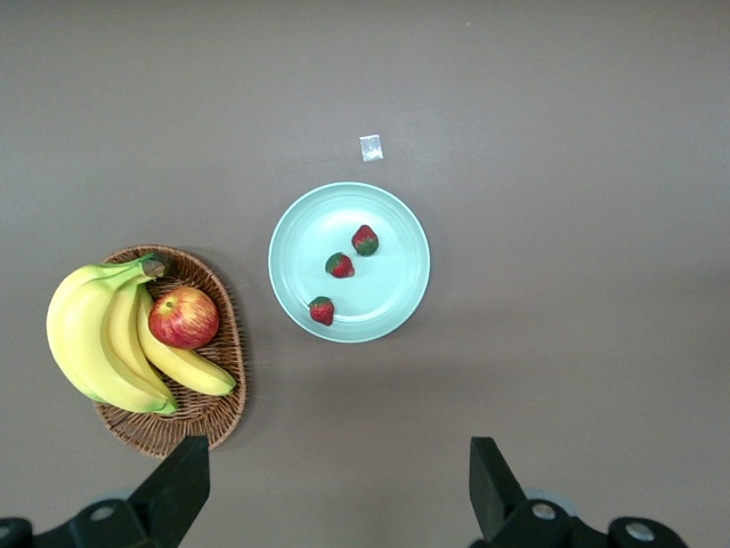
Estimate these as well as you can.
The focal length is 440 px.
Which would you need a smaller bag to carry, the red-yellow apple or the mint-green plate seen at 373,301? the red-yellow apple
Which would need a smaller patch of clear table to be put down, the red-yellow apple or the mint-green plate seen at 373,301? the red-yellow apple
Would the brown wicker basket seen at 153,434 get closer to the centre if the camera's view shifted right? no
